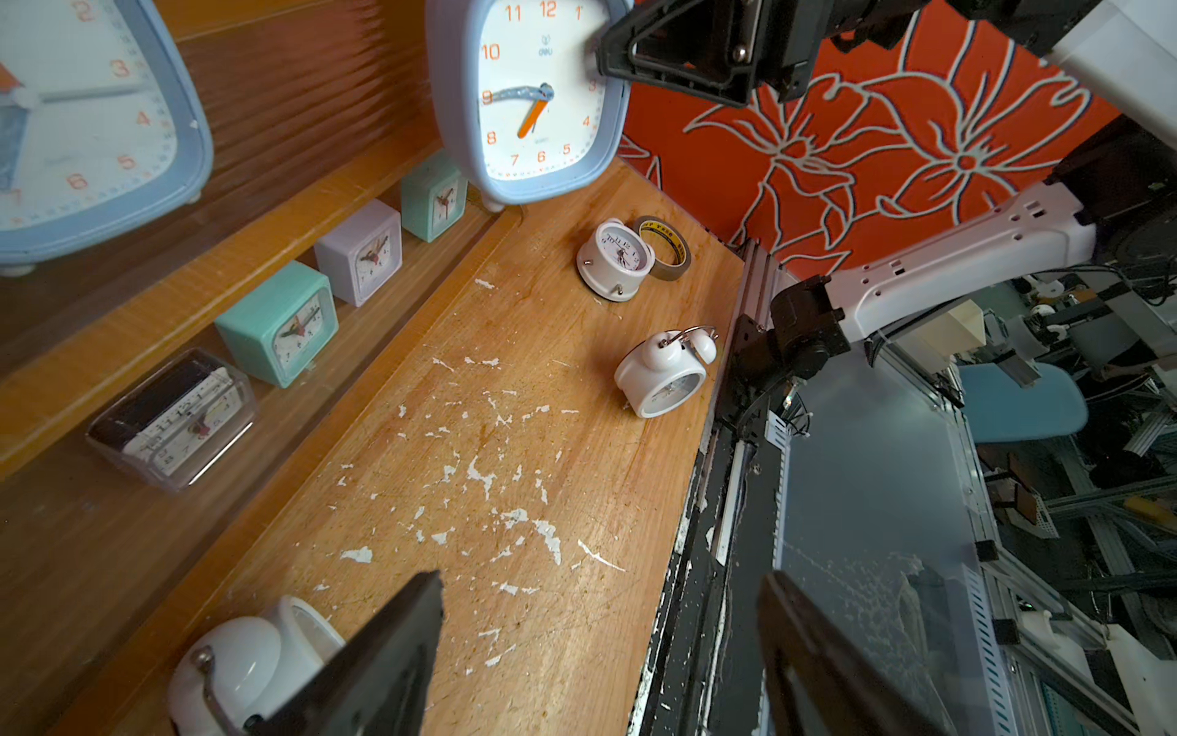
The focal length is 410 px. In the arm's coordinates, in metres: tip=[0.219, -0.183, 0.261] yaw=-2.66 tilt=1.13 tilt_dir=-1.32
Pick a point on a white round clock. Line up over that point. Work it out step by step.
White round clock: at (659, 376)
Going straight down, the gripper lands at: (433, 637)
Gap right in the picture ≈ 0.150 m
Gap up in the picture ≈ 0.192 m
Picture right, in the arm's axes = (cos(yaw), sin(yaw)) = (cos(-2.66), sin(-2.66)) = (-0.886, -0.463)
Picture up, in the arm's axes = (-sin(yaw), cos(yaw)) = (0.463, -0.886)
Move = gap right × picture right + gap up × picture up = 0.150 × (-0.886, -0.463) + 0.192 × (0.463, -0.886) = (-0.044, -0.240) m
Target = tip + move = (0.219, -0.183) + (-0.044, -0.240) = (0.175, -0.423) m
Length of the move = √((-0.044)² + (-0.240)²) = 0.244 m
Lined up before moving (within 0.02 m)? 0.244 ≥ 0.02, so no
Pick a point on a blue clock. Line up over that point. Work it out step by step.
Blue clock: at (529, 113)
Going straight down, the gripper lands at: (433, 637)
Gap right in the picture ≈ -0.030 m, after correcting for the viewing angle (in raw pixels, the point is right of the landing spot)
Gap up in the picture ≈ 0.209 m
Picture right, in the arm's axes = (cos(yaw), sin(yaw)) = (cos(-2.66), sin(-2.66)) = (-0.886, -0.463)
Picture up, in the arm's axes = (-sin(yaw), cos(yaw)) = (0.463, -0.886)
Move = gap right × picture right + gap up × picture up = -0.030 × (-0.886, -0.463) + 0.209 × (0.463, -0.886) = (0.123, -0.171) m
Target = tip + move = (0.219, -0.183) + (0.123, -0.171) = (0.342, -0.354) m
Length of the move = √(0.123² + (-0.171)²) = 0.211 m
Lined up before moving (within 0.02 m)? 0.211 ≥ 0.02, so no
